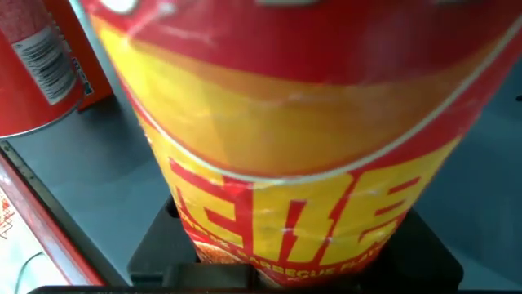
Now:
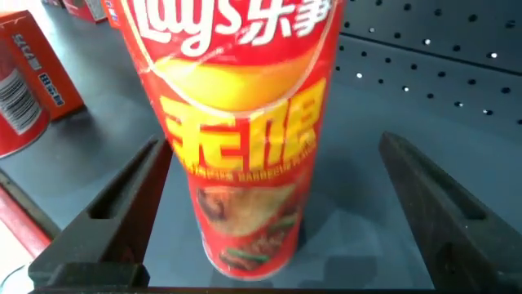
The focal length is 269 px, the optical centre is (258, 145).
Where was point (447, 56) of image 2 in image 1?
out of view
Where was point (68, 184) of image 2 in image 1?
[97, 184]
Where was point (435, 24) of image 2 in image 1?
out of view
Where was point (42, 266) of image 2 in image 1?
on the gripper
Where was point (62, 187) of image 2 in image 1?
[89, 187]
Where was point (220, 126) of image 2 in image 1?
moved
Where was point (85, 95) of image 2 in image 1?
[114, 85]
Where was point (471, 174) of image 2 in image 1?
out of view
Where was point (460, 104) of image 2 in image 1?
out of view
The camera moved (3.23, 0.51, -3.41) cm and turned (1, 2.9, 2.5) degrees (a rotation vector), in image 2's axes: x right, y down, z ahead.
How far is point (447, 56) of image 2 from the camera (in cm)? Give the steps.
Match in image 1: out of view, so can't triangulate
Estimated depth ≈ 24.1 cm
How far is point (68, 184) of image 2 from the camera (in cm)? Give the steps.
Match in image 1: (97, 184)
Lens distortion: small
Corrected for the turn = (97, 184) rotated by (-1, -2.9, -2.5) degrees = (79, 198)
Parallax in y = 198 - 184 = 14 px
Pixels from centre = 198 - 145 = 53 px
Depth = (focal length · move down - pixels from centre · move ahead) / parallax = (269 · 0.51 - 53 · (-3.41)) / 14 = (137.19 - (-180.73)) / 14 = 317.92 / 14 = 22.7 cm
